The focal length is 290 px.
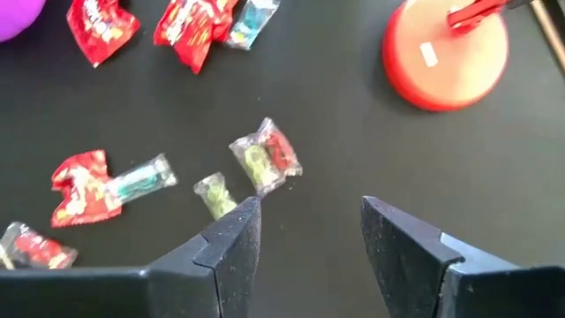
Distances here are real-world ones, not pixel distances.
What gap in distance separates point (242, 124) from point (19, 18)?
244 mm

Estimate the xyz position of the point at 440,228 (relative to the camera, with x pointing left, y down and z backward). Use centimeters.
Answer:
(-19.1, 8.6, -35.5)

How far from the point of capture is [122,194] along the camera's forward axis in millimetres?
315

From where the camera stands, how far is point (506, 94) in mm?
367

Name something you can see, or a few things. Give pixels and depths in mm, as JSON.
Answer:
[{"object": "small greenish sweet", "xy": [214, 194], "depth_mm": 328}]

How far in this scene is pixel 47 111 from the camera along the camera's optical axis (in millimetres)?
317

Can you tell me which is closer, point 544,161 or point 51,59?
point 51,59

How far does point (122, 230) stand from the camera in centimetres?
32.1

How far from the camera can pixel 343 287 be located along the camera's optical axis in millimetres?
343

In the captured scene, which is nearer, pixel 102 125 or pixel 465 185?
pixel 102 125

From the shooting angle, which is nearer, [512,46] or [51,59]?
[51,59]

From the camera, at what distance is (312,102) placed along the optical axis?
0.344 m

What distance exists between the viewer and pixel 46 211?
1.033 ft

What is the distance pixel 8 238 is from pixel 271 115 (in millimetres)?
317

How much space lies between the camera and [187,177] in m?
0.329

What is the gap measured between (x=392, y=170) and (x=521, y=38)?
246 mm

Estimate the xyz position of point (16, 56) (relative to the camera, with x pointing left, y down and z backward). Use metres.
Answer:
(0.302, -0.113, -0.314)

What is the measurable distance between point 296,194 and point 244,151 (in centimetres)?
7.9
